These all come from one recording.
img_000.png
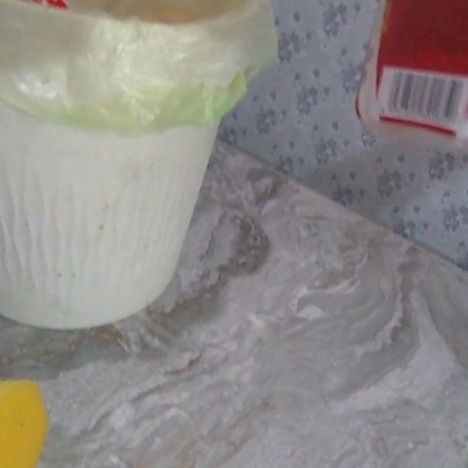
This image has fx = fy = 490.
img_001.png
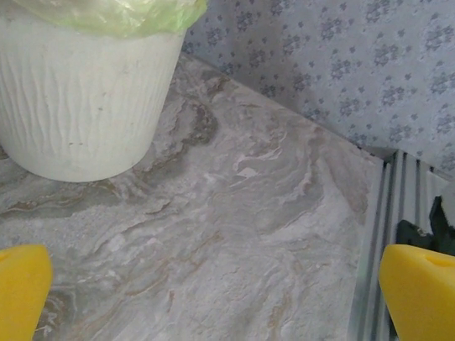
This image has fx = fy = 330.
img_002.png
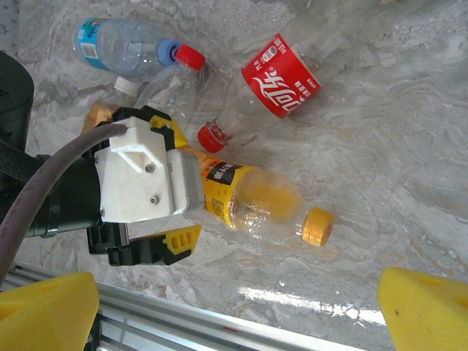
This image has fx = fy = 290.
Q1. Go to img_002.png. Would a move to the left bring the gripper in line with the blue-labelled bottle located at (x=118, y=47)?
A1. Yes

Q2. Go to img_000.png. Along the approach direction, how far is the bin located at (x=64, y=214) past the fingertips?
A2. Something like 0.250 m.

